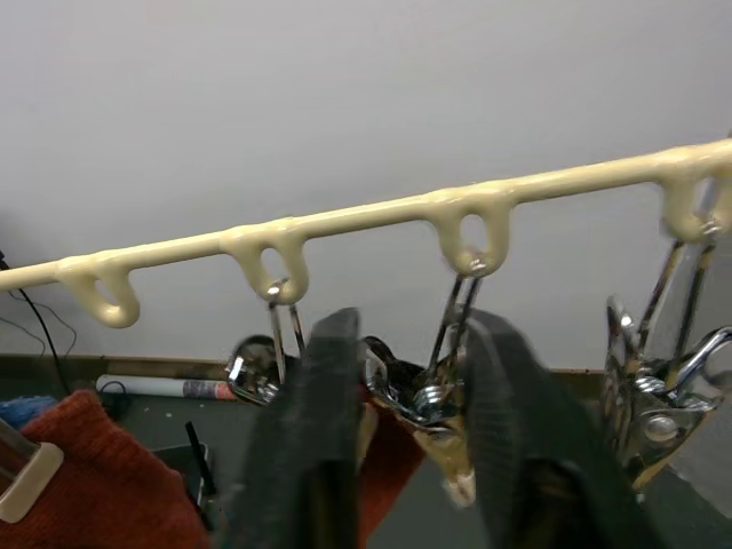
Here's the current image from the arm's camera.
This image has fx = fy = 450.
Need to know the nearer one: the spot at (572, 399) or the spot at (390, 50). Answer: Pretty sure it's the spot at (572, 399).
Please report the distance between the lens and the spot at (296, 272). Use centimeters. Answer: It's roughly 11.0 cm from the lens.
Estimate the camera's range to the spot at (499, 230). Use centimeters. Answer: 10.1 cm, roughly.
